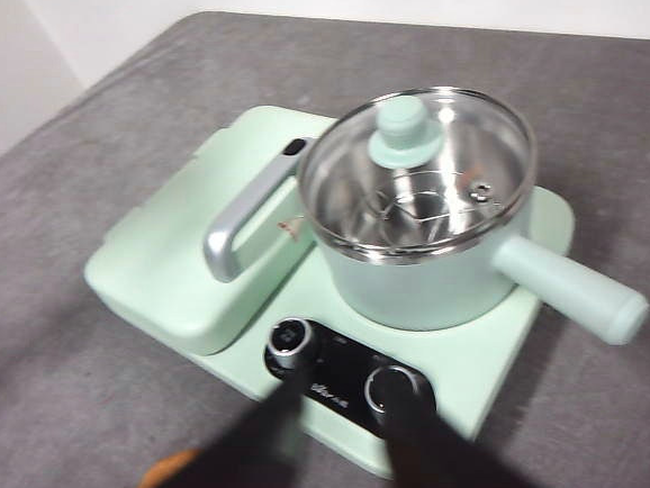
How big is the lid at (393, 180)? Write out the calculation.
Actual size ≈ 15.1 cm
Edges: (304, 206), (533, 140)
Apparent size = √((533 − 304)² + (206 − 140)²) = 238 px
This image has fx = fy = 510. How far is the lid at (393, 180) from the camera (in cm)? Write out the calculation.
Depth = focal length × actual size ÷ apparent size = 510 × 15.1 ÷ 238 = 32.4 cm
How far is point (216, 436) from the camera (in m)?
0.407
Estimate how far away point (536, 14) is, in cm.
64.9
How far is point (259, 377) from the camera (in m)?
0.368
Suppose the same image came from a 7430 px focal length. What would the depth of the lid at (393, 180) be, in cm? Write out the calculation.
Depth = focal length × actual size ÷ apparent size = 7430 × 15.1 ÷ 238 = 471.4 cm
